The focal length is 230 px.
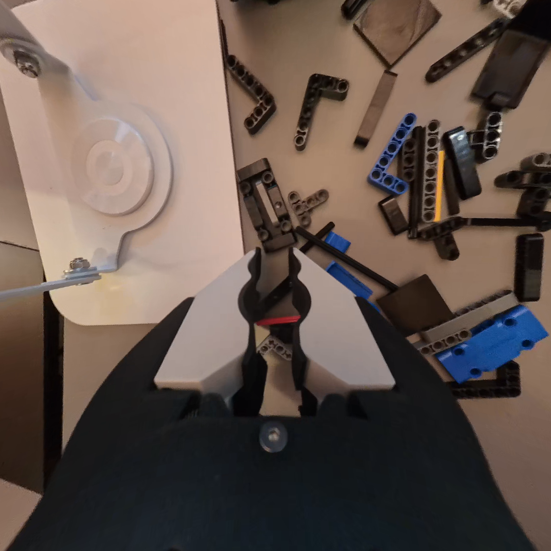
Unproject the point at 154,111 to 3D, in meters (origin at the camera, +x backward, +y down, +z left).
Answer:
(-0.154, -0.109, 0.080)

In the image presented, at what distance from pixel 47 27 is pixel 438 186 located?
273 millimetres

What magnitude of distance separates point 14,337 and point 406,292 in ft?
1.075

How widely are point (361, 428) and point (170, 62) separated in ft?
0.698

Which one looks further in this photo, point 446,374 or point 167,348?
point 446,374

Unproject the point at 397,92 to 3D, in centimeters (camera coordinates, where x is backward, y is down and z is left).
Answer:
(-13.3, -10.5, -7.0)

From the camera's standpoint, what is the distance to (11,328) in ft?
0.685

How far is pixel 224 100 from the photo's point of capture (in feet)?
0.479

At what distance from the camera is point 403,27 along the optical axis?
0.411 ft

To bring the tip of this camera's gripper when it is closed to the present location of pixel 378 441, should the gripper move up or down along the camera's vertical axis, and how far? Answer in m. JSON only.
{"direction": "down", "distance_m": 0.050}

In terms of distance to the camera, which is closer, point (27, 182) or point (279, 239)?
point (279, 239)

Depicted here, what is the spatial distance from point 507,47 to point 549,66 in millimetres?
25

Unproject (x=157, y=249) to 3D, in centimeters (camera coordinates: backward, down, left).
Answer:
(-17.0, -1.9, 8.6)

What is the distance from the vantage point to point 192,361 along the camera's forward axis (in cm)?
6.9

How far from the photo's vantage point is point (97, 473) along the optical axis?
4.7cm

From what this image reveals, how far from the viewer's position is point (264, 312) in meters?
0.161

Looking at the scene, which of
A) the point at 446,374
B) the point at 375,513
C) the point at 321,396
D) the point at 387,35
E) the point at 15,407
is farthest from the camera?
the point at 15,407

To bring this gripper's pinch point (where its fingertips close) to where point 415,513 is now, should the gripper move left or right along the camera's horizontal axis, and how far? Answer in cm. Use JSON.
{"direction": "right", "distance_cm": 2.4}

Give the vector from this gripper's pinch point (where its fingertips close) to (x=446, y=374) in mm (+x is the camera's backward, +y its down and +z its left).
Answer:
(-1, 81, -113)

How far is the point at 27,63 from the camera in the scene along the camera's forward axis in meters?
0.139

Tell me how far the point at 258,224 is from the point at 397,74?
0.112 meters

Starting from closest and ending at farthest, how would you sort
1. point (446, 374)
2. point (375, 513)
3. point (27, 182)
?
point (375, 513)
point (446, 374)
point (27, 182)

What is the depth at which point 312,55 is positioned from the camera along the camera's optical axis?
13.7 cm

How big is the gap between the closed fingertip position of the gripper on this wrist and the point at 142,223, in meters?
0.097

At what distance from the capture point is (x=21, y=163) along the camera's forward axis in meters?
0.174

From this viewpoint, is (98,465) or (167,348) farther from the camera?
(167,348)

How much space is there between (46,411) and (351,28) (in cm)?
38.5
